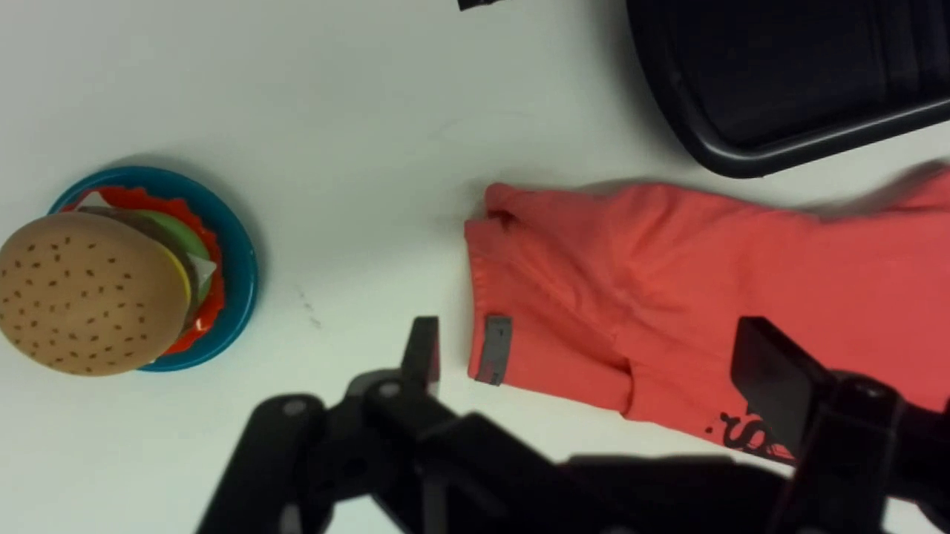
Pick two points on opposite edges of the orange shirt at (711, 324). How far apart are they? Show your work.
Real size ≈ 13.2 cm
Opposite edges: (705, 192), (717, 444)
Apparent size = √((717 − 705)² + (444 − 192)²) = 252 px
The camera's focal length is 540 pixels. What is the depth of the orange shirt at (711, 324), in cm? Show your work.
Depth = focal length × real size ÷ apparent size = 540 × 13.2 ÷ 252 = 28.3 cm
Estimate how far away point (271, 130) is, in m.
0.262
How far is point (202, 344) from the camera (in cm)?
26.6
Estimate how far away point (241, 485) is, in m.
0.088
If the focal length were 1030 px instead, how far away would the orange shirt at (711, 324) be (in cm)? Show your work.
Depth = focal length × real size ÷ apparent size = 1030 × 13.2 ÷ 252 = 54.0 cm
